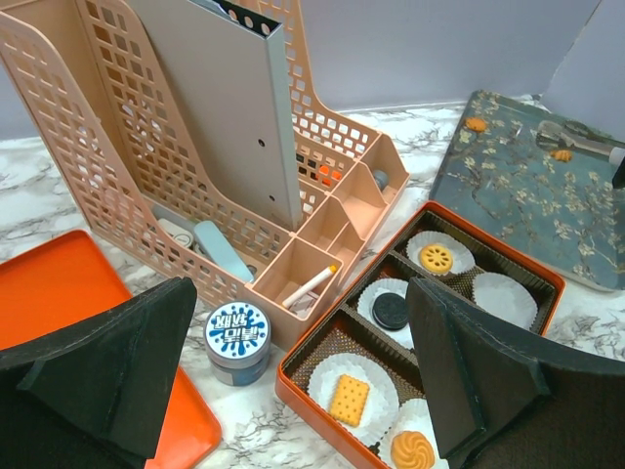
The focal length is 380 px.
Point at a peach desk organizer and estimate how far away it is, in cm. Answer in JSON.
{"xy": [79, 58], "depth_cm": 37.9}
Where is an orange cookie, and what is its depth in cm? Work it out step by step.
Location: (435, 256)
Edge pixels: (420, 259), (452, 259)
Size in the image = 452 - 420 = 32 px
Physical size ~ 4.5 cm
Depth = focal length * physical size / size in the image = 380 * 4.5 / 32 = 53.4 cm
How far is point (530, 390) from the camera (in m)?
0.066
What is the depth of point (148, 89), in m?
0.384
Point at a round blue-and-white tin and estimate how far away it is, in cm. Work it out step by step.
Location: (237, 329)
Edge pixels: (237, 302), (237, 385)
Size in the image = 385 - 302 = 83 px
Physical size ~ 8.5 cm
Depth = focal length * physical size / size in the image = 380 * 8.5 / 83 = 38.9 cm
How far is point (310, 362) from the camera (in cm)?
41.3
